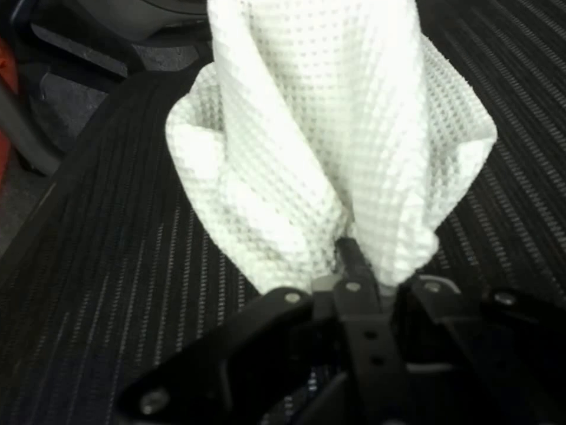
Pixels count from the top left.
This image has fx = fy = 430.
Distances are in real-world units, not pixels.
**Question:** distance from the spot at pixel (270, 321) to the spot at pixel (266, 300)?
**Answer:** My estimate is 1.1 centimetres.

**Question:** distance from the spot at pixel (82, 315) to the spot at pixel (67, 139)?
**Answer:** My estimate is 97.6 centimetres.

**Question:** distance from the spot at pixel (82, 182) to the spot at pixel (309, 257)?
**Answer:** My estimate is 23.6 centimetres.

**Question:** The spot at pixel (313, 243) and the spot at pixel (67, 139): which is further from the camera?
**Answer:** The spot at pixel (67, 139).

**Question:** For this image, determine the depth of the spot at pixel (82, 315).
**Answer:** It's roughly 24.8 centimetres from the lens.

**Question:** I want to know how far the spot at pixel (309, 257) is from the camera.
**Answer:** About 16.4 centimetres.

